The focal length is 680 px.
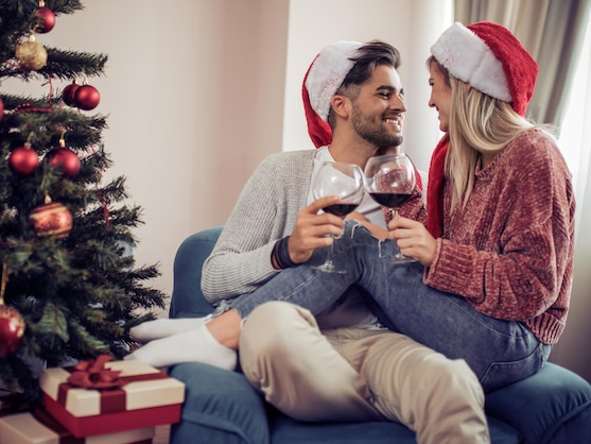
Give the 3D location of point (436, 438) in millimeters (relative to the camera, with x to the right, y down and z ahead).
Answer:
(257, 393, 1234)

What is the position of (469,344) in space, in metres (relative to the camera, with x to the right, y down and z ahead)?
(0.38, 0.27, 1.50)

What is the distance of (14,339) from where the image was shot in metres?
1.38

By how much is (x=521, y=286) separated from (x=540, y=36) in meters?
1.58

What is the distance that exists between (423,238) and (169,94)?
2241 mm

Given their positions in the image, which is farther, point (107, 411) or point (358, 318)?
point (358, 318)

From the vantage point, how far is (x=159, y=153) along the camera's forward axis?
3.42 meters

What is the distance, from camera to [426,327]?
1.55m

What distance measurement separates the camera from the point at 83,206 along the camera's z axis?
1649 mm

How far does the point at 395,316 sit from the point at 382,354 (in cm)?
12

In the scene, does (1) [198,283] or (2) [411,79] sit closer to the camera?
(1) [198,283]

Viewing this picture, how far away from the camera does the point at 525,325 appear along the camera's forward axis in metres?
1.56

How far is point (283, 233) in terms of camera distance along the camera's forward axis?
2.03 meters

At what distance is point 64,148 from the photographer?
1.61 meters

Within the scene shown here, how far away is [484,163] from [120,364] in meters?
1.02

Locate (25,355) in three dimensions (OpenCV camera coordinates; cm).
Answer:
(-61, 30, 152)

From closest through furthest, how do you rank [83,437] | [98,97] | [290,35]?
[83,437]
[98,97]
[290,35]

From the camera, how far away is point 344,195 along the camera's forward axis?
1508 mm

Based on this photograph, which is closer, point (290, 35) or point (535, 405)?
point (535, 405)

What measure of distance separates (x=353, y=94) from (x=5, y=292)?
49.3 inches

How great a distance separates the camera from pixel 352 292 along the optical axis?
5.87 feet

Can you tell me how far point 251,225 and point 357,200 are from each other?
55 centimetres

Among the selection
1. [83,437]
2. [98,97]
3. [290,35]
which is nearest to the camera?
[83,437]
